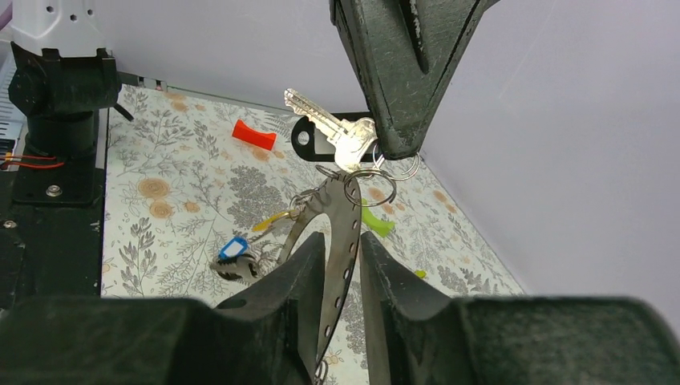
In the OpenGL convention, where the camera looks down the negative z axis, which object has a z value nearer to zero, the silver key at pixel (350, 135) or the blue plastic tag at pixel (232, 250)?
the silver key
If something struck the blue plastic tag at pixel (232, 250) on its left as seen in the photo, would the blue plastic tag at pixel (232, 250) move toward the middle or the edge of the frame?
the middle
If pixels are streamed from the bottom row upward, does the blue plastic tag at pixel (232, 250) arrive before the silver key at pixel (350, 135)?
yes
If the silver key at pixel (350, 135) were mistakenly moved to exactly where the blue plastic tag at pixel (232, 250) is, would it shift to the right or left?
left
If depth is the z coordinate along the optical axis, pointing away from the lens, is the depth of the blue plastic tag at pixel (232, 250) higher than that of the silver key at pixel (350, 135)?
yes
